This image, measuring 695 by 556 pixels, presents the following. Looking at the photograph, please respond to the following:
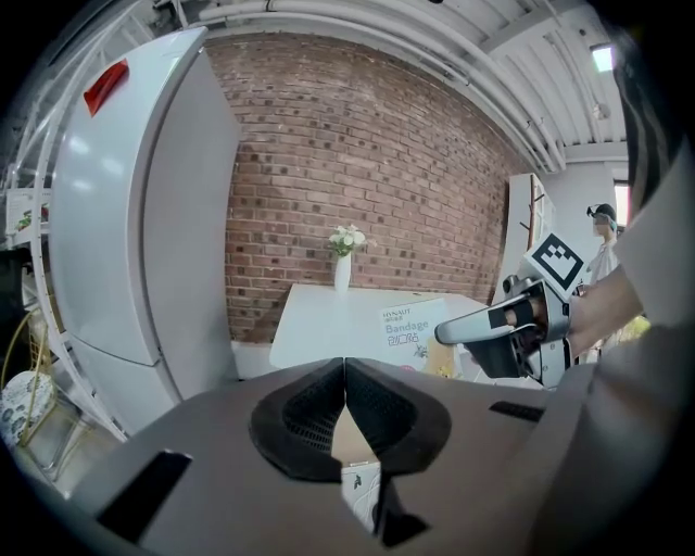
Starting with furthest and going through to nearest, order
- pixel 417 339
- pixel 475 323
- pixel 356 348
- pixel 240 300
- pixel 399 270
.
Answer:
pixel 399 270, pixel 240 300, pixel 356 348, pixel 417 339, pixel 475 323

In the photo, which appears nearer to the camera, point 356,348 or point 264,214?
point 356,348

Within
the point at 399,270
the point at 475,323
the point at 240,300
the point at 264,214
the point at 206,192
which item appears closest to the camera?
the point at 475,323

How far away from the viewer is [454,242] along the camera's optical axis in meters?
1.089

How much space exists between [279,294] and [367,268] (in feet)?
1.706

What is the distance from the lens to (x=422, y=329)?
183 millimetres

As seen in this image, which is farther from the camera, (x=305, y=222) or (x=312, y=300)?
(x=305, y=222)

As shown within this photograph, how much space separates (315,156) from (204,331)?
3.160 ft

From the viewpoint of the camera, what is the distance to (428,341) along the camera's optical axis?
6.98 inches

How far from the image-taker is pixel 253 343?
0.892 m

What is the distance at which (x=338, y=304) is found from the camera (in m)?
0.675

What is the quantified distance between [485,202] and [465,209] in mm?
338

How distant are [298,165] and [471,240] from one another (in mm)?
1371

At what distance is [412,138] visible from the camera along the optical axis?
2.723 feet

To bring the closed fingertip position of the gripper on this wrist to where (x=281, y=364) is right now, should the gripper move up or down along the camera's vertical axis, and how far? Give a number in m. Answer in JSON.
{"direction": "down", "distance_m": 0.119}

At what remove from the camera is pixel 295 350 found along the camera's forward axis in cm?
35.3

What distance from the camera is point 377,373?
0.082 meters

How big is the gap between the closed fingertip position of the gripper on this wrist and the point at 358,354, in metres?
0.296

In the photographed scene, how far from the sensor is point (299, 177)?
2.443ft

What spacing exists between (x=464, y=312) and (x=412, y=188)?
0.795 meters

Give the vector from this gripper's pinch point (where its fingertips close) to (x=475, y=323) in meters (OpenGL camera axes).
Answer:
(0.126, 0.008, -0.031)

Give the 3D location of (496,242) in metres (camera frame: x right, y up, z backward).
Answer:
(1.478, 0.354, -1.250)

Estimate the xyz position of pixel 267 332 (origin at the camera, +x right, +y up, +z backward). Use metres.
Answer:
(-0.460, -0.320, -0.898)

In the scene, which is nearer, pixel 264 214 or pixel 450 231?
pixel 264 214

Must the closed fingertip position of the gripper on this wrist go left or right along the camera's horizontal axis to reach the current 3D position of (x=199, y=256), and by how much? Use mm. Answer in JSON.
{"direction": "left", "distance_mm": 529}

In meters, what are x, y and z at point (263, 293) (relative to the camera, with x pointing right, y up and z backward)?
(-0.445, -0.081, -0.839)

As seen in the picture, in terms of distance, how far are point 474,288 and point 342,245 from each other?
132.5 cm
